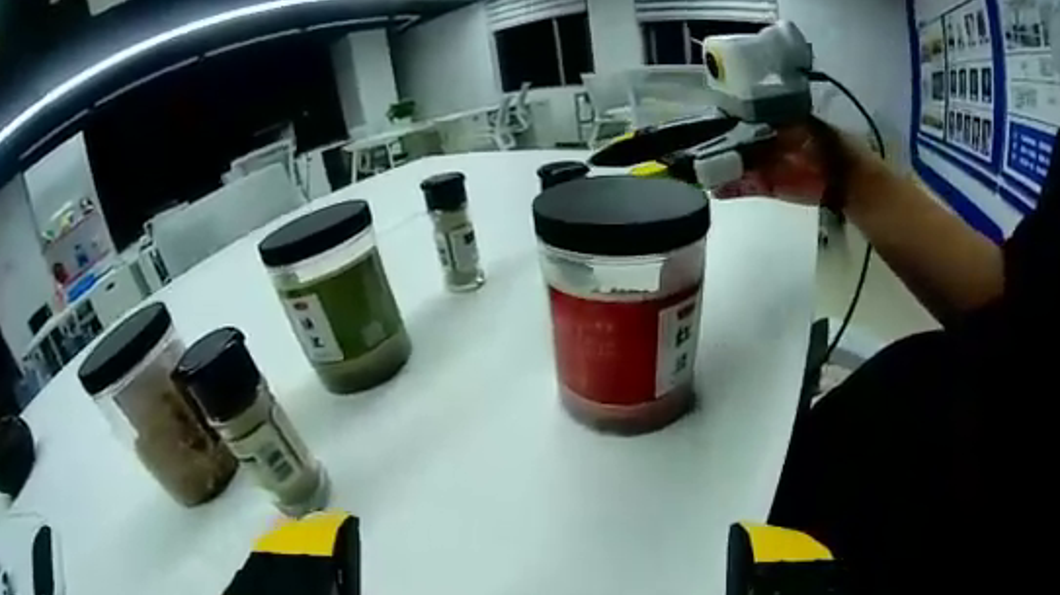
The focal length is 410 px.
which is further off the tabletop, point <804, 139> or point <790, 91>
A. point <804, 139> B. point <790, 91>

B

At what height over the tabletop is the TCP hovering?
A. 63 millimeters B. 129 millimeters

A

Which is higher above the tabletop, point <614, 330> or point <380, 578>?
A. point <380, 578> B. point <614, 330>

B

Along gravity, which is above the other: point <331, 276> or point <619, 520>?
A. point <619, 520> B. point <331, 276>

B

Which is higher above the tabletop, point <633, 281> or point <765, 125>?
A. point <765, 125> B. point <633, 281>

A

